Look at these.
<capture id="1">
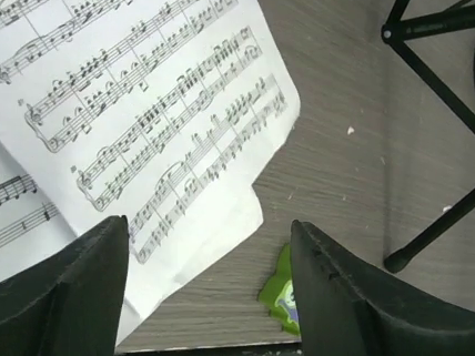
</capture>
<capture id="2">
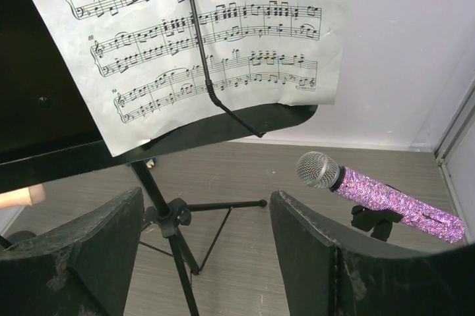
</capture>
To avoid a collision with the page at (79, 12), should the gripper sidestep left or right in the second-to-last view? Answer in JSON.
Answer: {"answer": "right"}
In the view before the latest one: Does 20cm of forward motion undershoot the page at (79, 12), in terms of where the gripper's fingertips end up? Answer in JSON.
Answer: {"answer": false}
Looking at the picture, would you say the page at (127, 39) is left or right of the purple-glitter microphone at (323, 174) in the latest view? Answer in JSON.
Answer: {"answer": "left"}
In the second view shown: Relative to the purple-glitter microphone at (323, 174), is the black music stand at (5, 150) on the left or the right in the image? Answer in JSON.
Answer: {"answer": "left"}
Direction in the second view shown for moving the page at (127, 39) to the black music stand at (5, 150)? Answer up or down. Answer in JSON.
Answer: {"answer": "down"}
